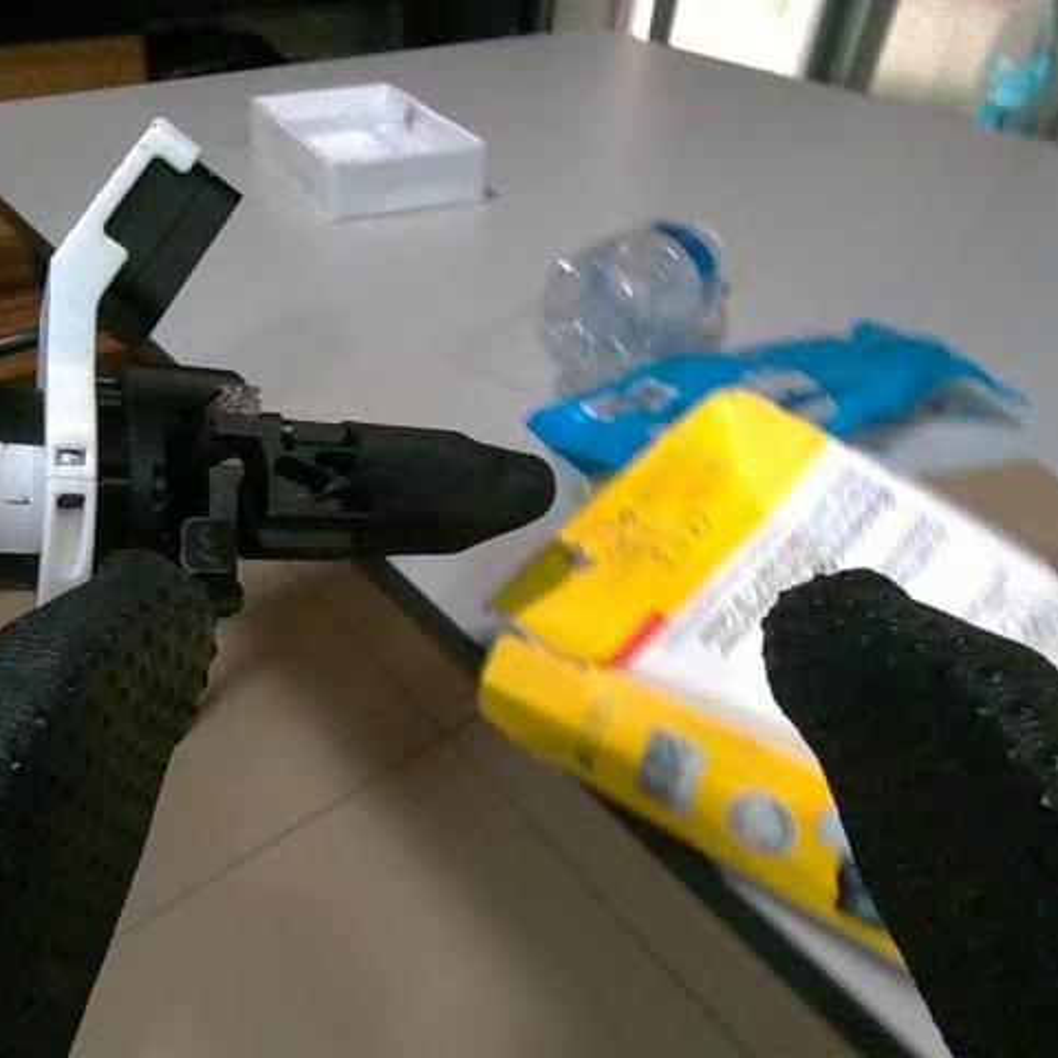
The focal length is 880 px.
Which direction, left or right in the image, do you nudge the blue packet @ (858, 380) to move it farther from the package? right
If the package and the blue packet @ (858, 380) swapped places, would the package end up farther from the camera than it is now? yes
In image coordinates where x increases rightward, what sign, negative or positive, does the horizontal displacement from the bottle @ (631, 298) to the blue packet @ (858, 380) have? positive
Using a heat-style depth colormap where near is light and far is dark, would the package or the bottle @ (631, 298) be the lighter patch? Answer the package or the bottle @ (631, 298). the package
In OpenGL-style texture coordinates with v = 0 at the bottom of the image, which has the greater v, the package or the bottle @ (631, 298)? the bottle
